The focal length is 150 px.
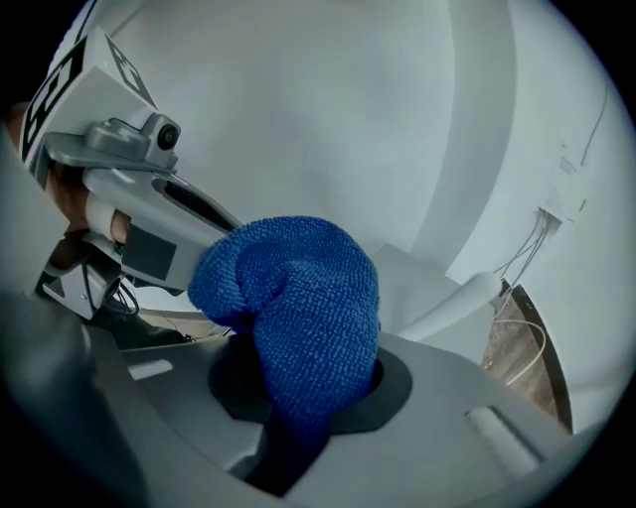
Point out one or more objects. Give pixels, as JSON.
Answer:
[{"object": "cloth", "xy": [318, 308]}]

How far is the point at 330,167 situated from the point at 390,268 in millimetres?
182

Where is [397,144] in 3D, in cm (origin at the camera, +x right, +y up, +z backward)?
(12.5, 16.5, -19.0)

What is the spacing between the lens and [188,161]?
0.176 m

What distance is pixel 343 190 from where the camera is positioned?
242 millimetres

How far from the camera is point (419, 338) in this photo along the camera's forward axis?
0.108 meters

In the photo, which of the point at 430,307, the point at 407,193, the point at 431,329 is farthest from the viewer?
the point at 407,193

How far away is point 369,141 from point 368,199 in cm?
9.9

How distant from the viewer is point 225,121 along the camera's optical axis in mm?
151

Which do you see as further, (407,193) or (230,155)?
(407,193)

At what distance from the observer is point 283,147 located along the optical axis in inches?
7.48

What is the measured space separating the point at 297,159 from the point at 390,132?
0.146 meters

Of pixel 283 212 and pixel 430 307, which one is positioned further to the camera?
pixel 283 212

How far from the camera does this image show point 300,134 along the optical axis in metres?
0.180

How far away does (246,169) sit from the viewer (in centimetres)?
20.4

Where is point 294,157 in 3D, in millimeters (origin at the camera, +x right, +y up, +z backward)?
(-34, 138, -202)

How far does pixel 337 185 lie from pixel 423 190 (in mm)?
173

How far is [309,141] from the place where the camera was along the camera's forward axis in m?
0.187
